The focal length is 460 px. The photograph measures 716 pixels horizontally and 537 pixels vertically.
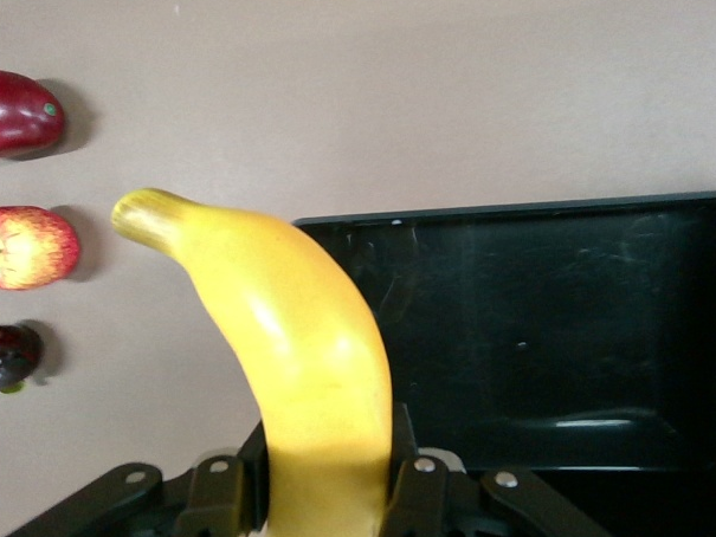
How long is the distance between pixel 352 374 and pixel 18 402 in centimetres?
49.3

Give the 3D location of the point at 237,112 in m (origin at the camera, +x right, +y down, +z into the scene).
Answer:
(-0.099, -0.128, 0.379)

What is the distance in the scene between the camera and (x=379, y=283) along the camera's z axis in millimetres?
383

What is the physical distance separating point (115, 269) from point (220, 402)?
6.12 inches

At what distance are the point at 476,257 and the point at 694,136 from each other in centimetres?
17.9

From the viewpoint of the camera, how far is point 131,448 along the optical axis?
448 mm

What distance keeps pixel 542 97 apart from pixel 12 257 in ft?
1.40

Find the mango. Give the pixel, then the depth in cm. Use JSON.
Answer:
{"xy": [18, 111], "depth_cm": 35.7}

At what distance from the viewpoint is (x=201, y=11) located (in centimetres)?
37.0

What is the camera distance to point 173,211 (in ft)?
0.43

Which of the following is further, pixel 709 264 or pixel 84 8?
pixel 84 8

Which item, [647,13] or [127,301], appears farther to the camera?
[127,301]

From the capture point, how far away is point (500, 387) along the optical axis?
381mm

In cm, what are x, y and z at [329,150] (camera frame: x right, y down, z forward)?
(-2.3, -9.5, 37.3)

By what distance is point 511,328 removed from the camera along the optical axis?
372 millimetres

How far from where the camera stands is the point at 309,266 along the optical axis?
123 mm

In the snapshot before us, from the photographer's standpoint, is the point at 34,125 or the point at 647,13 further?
the point at 34,125

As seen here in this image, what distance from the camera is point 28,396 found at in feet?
1.50
